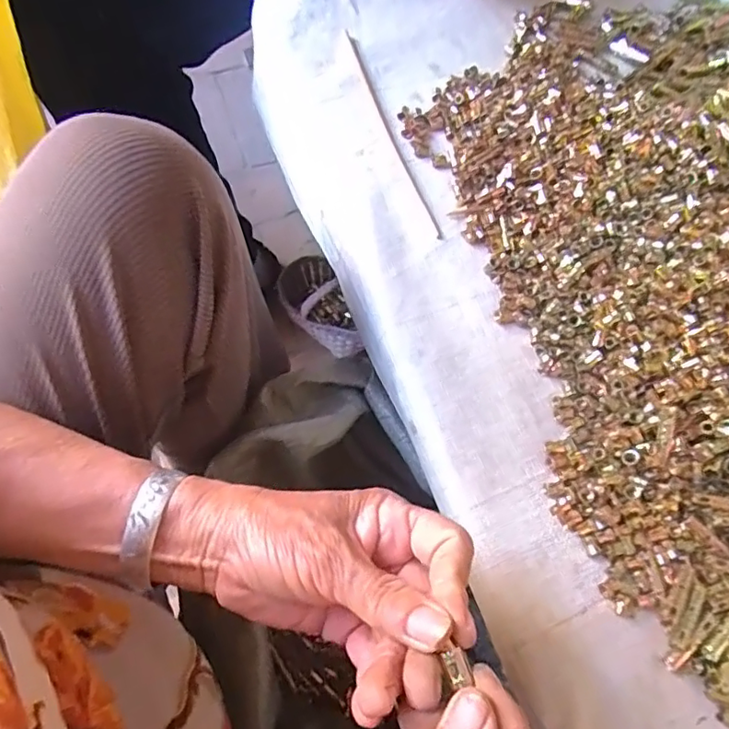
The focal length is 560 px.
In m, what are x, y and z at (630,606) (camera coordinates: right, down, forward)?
(0.156, 0.142, 0.331)

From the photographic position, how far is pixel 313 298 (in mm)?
729

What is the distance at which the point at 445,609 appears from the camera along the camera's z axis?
0.735 feet

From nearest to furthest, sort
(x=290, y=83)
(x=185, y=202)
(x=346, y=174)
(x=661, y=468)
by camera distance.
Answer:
1. (x=185, y=202)
2. (x=661, y=468)
3. (x=346, y=174)
4. (x=290, y=83)

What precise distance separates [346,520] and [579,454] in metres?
0.179

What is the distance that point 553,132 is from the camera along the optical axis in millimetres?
443

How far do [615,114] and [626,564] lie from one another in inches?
13.11

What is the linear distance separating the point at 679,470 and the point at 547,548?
0.327ft

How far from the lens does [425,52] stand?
50.8 cm

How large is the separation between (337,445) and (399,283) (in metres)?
0.130

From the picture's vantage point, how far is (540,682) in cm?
31.0

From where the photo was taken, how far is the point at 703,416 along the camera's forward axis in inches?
14.29

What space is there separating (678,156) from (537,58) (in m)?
0.175

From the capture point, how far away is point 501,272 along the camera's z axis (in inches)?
16.32

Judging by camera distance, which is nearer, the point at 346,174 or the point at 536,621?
the point at 536,621

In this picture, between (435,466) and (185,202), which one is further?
(435,466)

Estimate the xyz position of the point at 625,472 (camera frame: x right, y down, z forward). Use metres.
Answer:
(0.167, 0.069, 0.361)

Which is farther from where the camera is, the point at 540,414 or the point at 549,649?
the point at 540,414

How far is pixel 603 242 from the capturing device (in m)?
0.403

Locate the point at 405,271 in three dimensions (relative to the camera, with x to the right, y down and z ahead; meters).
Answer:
(0.030, -0.067, 0.409)

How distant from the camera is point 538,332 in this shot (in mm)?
397

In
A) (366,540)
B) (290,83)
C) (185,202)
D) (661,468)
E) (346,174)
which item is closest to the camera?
(366,540)

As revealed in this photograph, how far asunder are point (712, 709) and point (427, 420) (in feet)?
0.743
